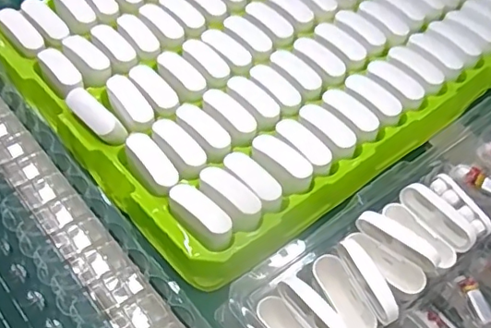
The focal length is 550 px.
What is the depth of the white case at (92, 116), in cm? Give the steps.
Edge pixels: (69, 91), (123, 142)
True span: about 6.9 cm
Apparent span = sqrt((123 - 69)^2 + (142 - 91)^2) = 74 px
Depth = focal length * true span / apparent span = 550 * 6.9 / 74 = 51.3 cm
